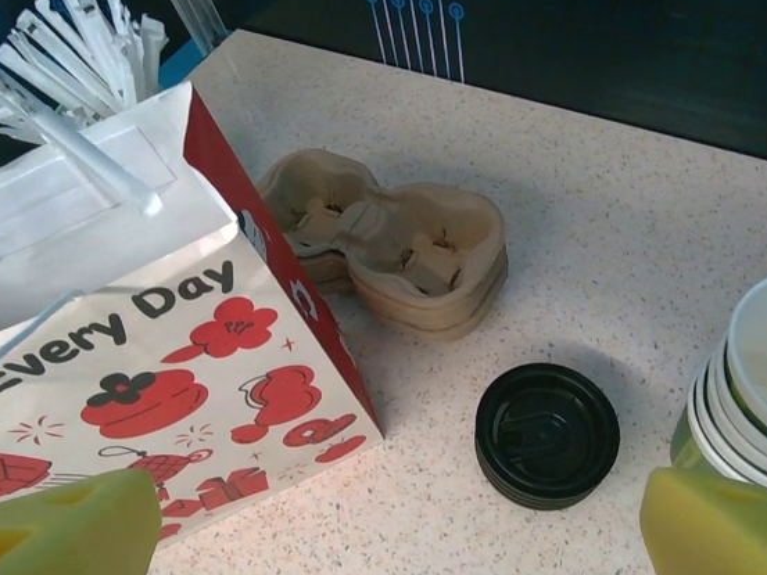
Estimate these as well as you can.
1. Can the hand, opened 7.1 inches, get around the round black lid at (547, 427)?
Yep
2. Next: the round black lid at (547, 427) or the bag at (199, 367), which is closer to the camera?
The bag
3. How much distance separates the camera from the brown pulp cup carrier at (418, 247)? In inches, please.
About 17.4 inches
